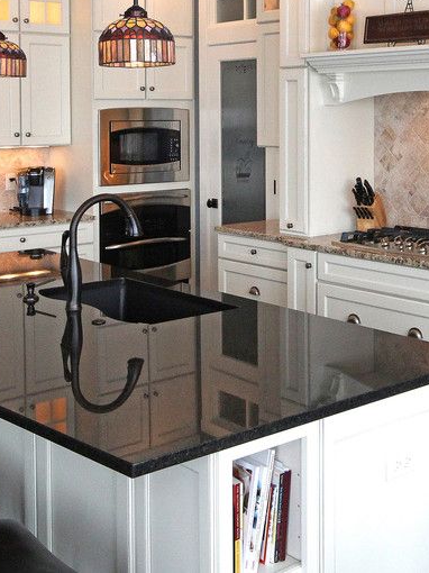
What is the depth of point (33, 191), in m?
5.879
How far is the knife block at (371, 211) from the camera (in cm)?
493.4
